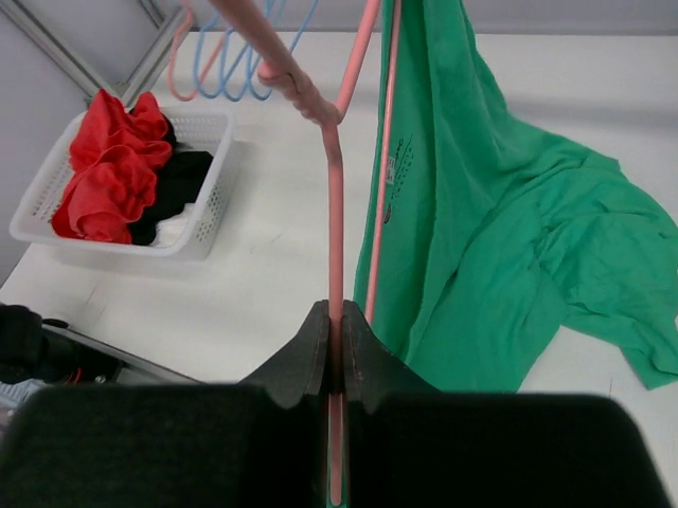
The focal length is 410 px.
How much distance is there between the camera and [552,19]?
0.697 metres

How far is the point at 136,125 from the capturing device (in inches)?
25.06

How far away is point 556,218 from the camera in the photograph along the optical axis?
513 millimetres

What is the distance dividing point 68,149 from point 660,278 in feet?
2.978

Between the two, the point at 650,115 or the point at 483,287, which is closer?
the point at 483,287

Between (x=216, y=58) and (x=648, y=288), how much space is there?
0.884 m

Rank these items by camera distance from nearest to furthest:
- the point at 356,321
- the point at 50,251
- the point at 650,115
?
1. the point at 356,321
2. the point at 650,115
3. the point at 50,251

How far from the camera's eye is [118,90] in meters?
0.838

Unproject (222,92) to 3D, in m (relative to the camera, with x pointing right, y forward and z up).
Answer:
(-0.237, 0.832, 0.338)

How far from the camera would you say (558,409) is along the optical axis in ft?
0.105

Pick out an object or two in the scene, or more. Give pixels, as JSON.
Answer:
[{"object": "thin pink wire hanger", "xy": [333, 201]}]

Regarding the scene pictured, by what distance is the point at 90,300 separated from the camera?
2.254 ft

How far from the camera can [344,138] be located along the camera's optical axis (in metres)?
0.702

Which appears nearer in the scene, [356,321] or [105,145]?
[356,321]

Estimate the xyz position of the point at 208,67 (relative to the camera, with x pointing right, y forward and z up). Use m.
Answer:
(-0.279, 0.867, 0.406)

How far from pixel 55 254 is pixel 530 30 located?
0.946 meters

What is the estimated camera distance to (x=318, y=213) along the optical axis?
647mm

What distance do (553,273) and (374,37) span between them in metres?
0.567
